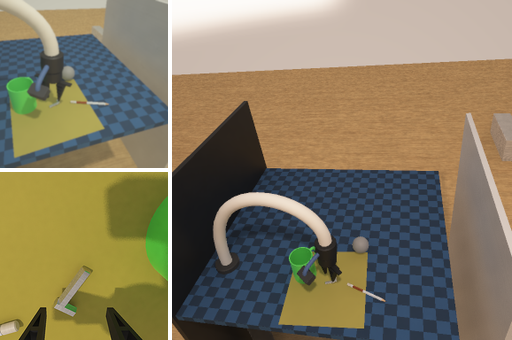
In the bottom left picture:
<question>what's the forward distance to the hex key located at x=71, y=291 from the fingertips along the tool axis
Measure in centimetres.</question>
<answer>2.3 cm</answer>
